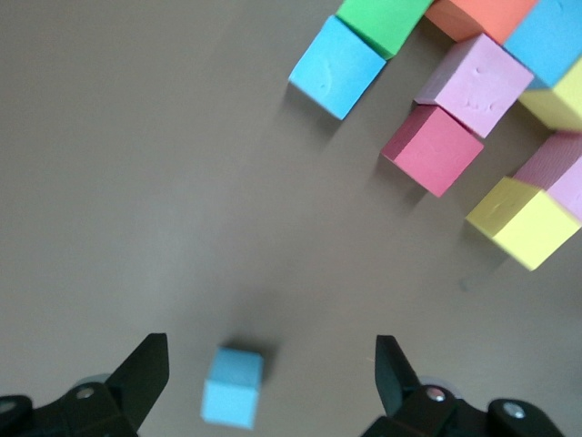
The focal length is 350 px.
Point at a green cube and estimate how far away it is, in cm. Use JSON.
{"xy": [383, 23], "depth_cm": 28.5}
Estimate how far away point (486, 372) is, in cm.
47.1
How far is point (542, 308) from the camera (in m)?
0.438
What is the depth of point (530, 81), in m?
0.309
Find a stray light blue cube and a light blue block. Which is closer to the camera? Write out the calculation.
Stray light blue cube: at (233, 381), depth ≈ 41.1 cm
Light blue block: at (338, 66), depth ≈ 29.5 cm
Depths: 29.5 < 41.1
Closer to the camera: light blue block
